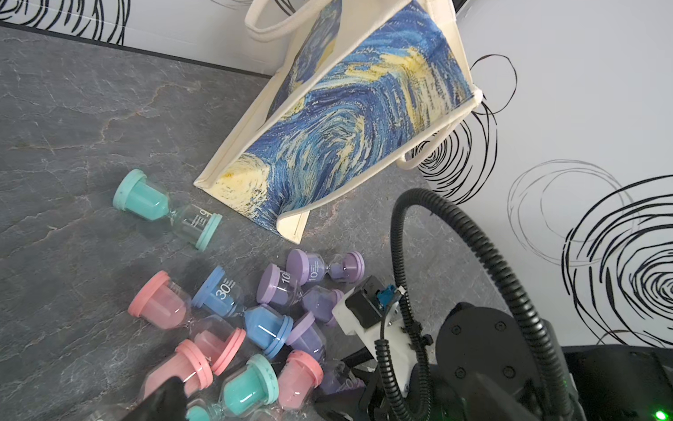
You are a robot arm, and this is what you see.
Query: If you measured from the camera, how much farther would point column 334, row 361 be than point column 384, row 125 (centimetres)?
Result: About 5.5 centimetres
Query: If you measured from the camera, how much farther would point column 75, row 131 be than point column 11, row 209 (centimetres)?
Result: About 6.9 centimetres
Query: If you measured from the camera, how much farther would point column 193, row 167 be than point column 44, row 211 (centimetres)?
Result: About 11.9 centimetres
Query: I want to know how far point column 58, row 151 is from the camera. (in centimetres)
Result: About 30.9 centimetres
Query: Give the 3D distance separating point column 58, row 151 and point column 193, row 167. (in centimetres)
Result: About 13.5 centimetres
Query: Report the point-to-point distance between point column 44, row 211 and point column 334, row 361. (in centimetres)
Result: About 33.7 centimetres
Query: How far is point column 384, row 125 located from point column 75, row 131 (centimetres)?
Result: About 34.6 centimetres
